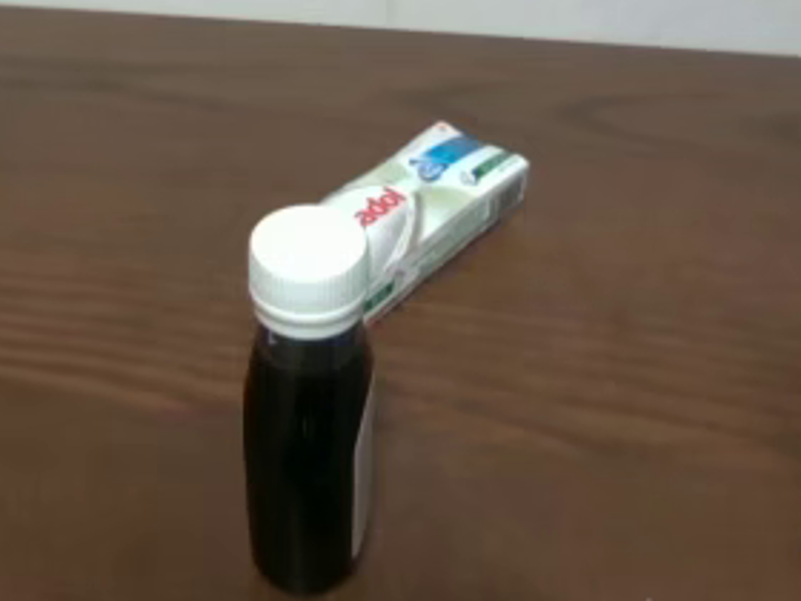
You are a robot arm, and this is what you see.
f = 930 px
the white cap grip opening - 1.1 in
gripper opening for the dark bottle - 1.3 in
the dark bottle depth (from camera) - 9.2 in
